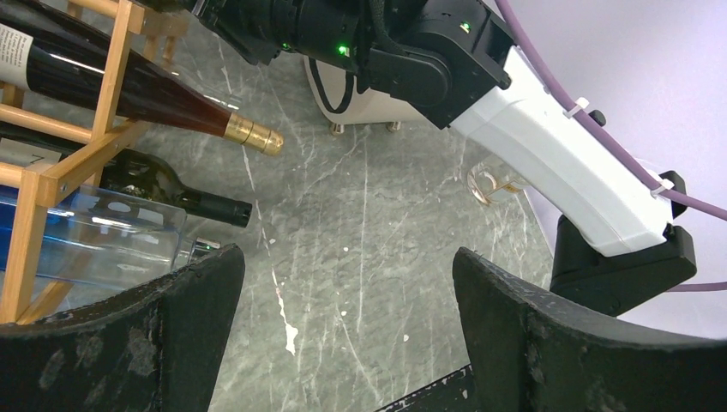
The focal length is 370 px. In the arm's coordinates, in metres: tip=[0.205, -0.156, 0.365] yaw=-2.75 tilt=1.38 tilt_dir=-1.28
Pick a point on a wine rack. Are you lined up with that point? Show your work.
Wine rack: at (46, 184)
Spot straight below the gripper: (211, 342)
Error right in the image ≈ -0.137 m
Error up in the image ≈ 0.056 m
Image right, in the arm's axes = (cos(yaw), sin(yaw)) = (cos(-2.75), sin(-2.75)) = (-0.924, -0.382)
Image up, in the arm's axes = (-sin(yaw), cos(yaw)) = (0.382, -0.924)
Move = error right × image right + error up × image up = -0.137 × (-0.924, -0.382) + 0.056 × (0.382, -0.924) = (0.148, 0.001) m
Goal = tip + move = (0.205, -0.156) + (0.148, 0.001) = (0.353, -0.155) m
Length of the move = √(0.148² + 0.001²) = 0.148 m
Lined up (within 0.02 m)? 0.148 ≥ 0.02, so no
